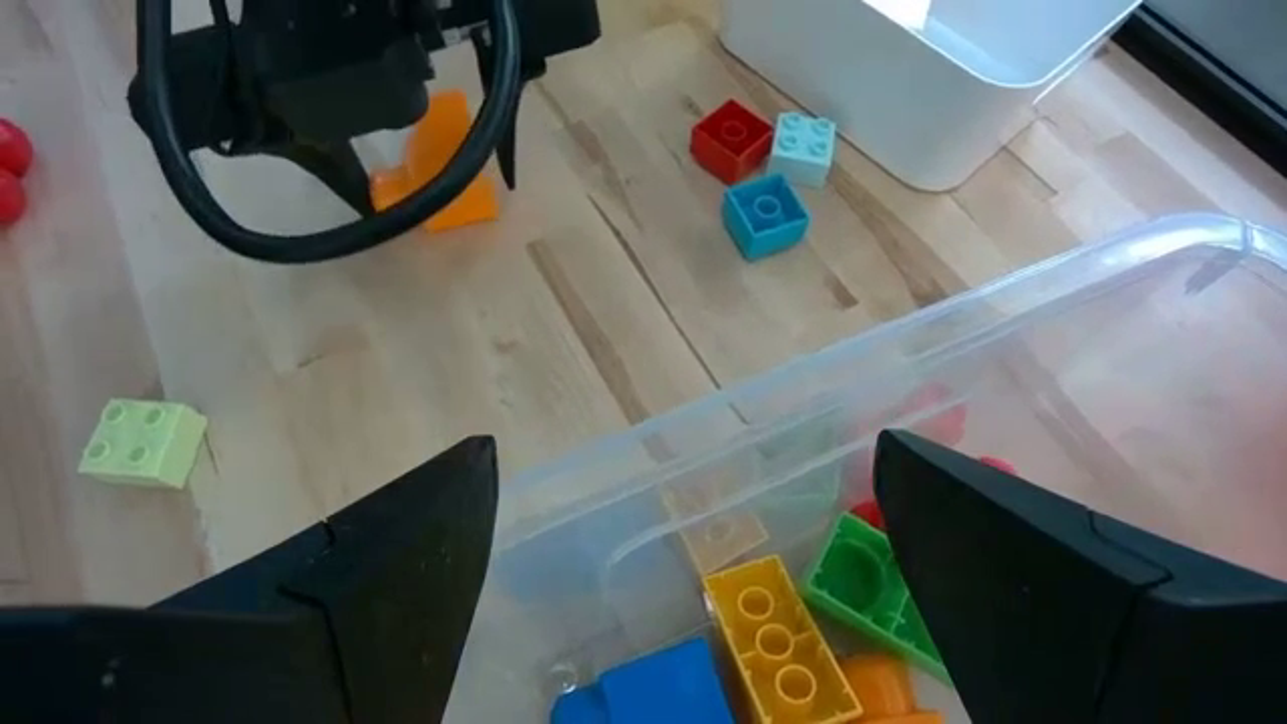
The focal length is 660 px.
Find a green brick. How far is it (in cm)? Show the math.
Pixel: (145, 443)
Endpoints: (139, 483), (146, 403)
Size in pixels = sqrt((146 - 139)^2 + (483 - 403)^2) = 80 px
Physical size: about 3.3 cm
Depth = focal length * physical size / size in pixels = 660 * 3.3 / 80 = 27.2 cm
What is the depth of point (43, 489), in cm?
27.3
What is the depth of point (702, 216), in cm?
34.9
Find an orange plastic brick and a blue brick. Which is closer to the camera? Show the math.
Orange plastic brick: pixel (789, 670), depth: about 22.2 cm
Blue brick: pixel (767, 214), depth: about 33.2 cm
Compare the depths: 22.2 < 33.2
Answer: orange plastic brick
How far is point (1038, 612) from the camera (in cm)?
7.0
